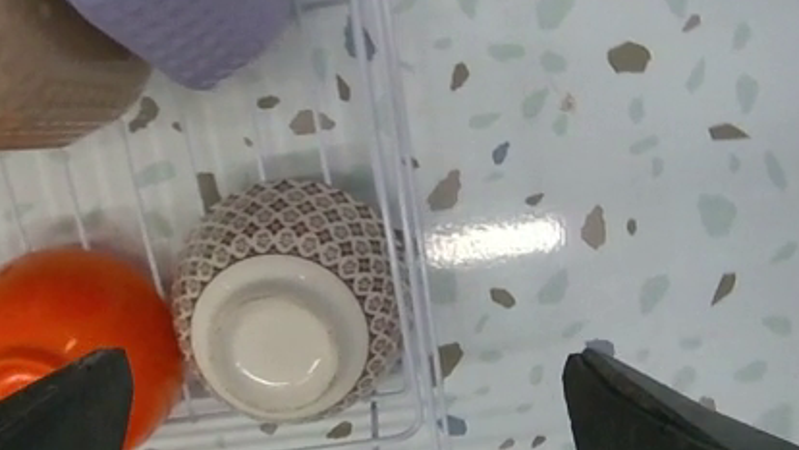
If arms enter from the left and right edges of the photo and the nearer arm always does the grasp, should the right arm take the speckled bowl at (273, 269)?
no

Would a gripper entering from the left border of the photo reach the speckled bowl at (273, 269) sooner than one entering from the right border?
yes

